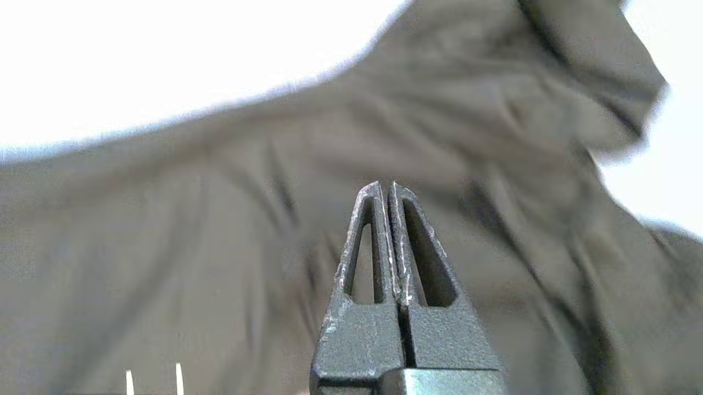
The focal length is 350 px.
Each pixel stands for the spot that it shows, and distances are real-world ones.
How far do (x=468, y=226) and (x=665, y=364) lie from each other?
13.9 centimetres

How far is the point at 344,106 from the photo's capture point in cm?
22.2

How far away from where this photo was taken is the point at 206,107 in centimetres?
23.2

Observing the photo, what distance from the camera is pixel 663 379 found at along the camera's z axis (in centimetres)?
20.0

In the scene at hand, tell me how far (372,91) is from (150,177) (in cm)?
15.0

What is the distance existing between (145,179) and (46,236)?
0.226ft

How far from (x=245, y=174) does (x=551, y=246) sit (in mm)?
190

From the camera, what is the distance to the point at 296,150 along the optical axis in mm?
221

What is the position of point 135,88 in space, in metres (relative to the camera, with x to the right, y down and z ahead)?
(-0.145, -0.072, 0.233)

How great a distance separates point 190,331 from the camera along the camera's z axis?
0.212 metres

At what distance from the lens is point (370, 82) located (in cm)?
22.6

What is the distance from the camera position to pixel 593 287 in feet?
0.679

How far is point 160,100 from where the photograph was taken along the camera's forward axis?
0.762ft

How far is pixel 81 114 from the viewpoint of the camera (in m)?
0.230

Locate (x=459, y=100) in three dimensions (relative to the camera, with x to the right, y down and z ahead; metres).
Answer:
(0.065, -0.059, 0.216)

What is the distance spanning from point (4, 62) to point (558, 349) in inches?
15.68

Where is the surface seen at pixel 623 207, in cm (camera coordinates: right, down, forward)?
(17.3, 0.7, 22.3)

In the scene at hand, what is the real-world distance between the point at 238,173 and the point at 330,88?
81mm
